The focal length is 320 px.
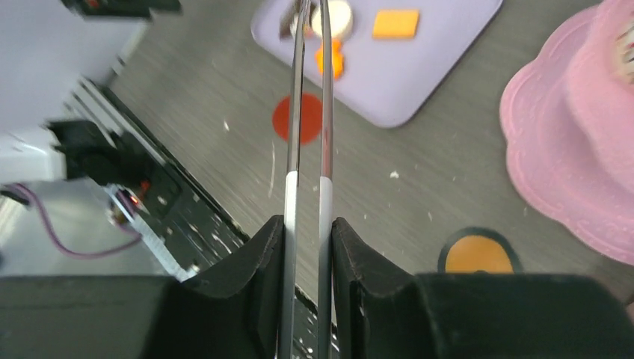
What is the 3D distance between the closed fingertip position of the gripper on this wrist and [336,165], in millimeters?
284

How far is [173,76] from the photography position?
22.80 inches

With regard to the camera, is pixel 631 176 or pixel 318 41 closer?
pixel 631 176

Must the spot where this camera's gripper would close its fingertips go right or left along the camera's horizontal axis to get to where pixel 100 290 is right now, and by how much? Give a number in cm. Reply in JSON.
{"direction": "left", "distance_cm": 1.9}

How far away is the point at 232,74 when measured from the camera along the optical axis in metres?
0.524

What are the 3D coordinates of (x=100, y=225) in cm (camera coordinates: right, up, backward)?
(-39.9, -7.9, -60.1)

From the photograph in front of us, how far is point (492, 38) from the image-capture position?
37.2 centimetres

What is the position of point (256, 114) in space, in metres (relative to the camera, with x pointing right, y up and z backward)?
(-0.087, 0.105, -0.493)

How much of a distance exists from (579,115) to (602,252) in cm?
14.4

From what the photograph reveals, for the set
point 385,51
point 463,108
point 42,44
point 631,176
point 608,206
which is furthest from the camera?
point 42,44

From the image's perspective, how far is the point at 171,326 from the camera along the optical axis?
0.036 metres

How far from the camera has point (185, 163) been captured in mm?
536

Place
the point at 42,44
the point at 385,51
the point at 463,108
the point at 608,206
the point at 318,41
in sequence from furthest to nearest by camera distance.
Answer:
1. the point at 42,44
2. the point at 318,41
3. the point at 385,51
4. the point at 463,108
5. the point at 608,206

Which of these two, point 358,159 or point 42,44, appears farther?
point 42,44

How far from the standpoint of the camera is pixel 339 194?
16.57 inches

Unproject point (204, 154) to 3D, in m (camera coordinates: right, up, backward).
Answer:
(-0.176, 0.047, -0.523)

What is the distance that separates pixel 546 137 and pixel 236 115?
407 mm

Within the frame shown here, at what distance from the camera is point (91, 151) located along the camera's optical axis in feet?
1.488

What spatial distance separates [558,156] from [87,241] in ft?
2.452

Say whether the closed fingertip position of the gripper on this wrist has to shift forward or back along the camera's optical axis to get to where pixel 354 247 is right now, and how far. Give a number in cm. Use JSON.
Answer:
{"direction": "back", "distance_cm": 4.8}

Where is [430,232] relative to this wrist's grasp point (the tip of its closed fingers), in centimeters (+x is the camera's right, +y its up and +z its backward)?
(13.7, -3.8, -22.0)

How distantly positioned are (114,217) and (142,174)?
10.8 centimetres

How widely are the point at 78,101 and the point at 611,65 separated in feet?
2.809

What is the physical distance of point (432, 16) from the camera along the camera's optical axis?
0.402 meters

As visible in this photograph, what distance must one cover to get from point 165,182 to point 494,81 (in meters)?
0.497

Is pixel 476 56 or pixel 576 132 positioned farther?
pixel 476 56

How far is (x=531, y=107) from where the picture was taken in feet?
1.112
